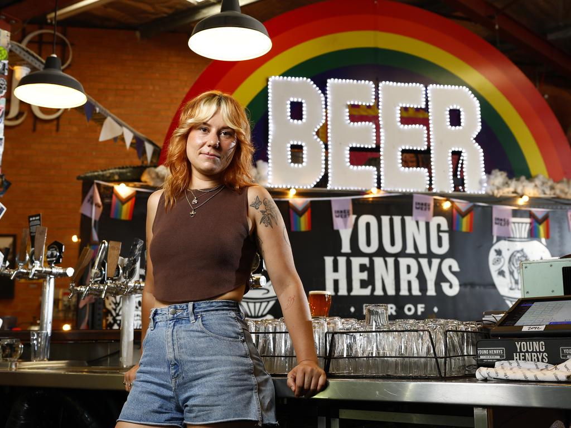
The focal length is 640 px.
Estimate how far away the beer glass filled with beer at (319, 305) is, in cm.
229.7
